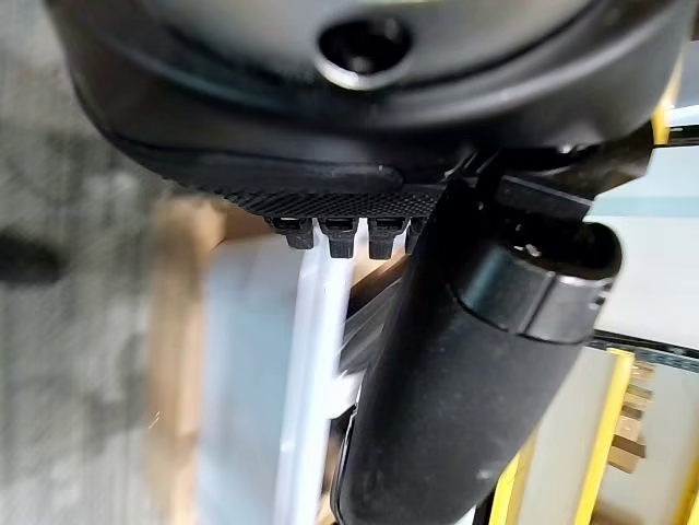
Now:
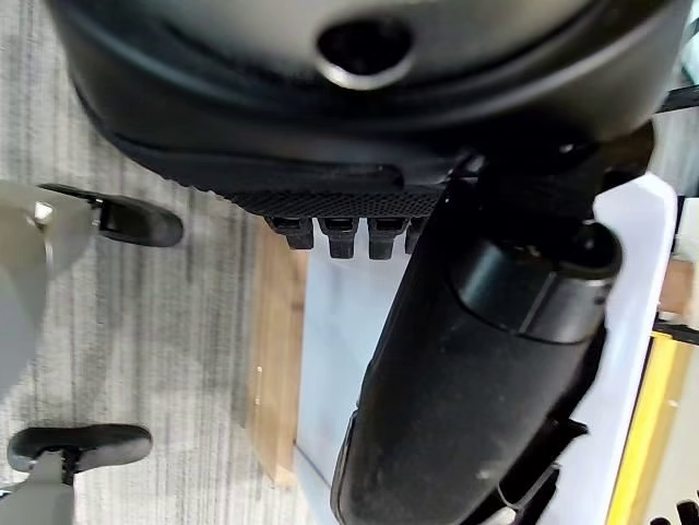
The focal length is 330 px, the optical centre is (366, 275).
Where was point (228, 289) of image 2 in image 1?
[119, 326]
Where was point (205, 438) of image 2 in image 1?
[94, 487]
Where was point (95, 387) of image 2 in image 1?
out of view
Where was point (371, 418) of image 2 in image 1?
on the gripper
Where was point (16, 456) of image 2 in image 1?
out of view
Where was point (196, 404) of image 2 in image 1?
[81, 452]
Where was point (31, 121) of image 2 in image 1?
out of view
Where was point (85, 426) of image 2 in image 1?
out of view
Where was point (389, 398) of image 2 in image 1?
on the gripper
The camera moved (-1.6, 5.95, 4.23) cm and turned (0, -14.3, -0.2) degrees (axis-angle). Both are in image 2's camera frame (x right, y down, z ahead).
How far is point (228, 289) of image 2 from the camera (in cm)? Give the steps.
Same point in image 1: (119, 326)
Lens distortion: small
Without the rotation = (119, 326) rotated by (0, 14.3, 0.2) degrees = (229, 319)
Disparity in y = 319 - 289 = 30 px
Pixels from centre = 319 - 275 = 44 px
Depth = (focal length × move down - pixels from centre × move ahead) / disparity = (330 × 5.95 - 44 × 4.23) / 30 = (1963.5 - 186.12) / 30 = 1777.38 / 30 = 59.2 cm
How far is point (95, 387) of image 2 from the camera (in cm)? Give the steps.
Same point in image 1: out of view, so can't triangulate
Estimated depth ≈ 53.5 cm
